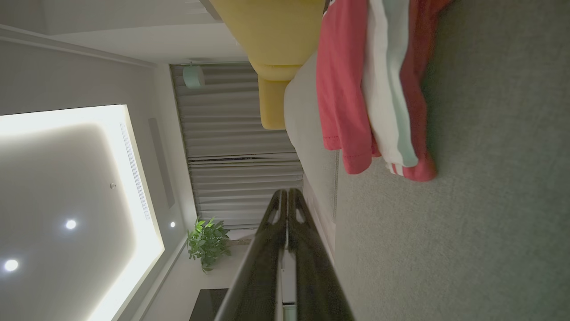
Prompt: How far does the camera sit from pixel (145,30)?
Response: 161.5 cm

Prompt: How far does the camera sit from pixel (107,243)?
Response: 245.8 cm

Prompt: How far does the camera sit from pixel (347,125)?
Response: 18.1 cm

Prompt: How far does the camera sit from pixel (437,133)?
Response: 15.0 cm

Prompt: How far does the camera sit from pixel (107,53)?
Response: 225.2 cm

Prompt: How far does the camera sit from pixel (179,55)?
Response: 265.6 cm

